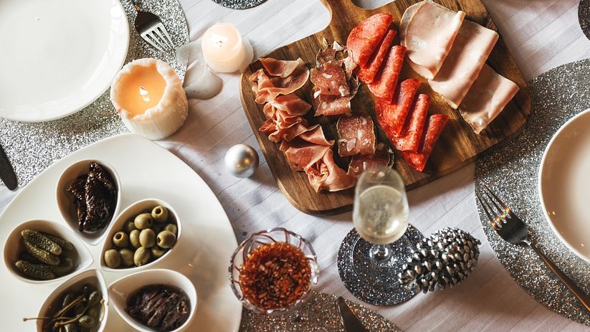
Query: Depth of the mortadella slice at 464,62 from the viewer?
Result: About 1133 millimeters.
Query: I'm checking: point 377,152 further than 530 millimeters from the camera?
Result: yes
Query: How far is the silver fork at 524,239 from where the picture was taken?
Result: About 1075 millimeters from the camera.
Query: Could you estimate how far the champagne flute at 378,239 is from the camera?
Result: The champagne flute at 378,239 sits about 1012 millimeters away.
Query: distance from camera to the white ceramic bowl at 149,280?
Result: About 1017 millimeters from the camera.
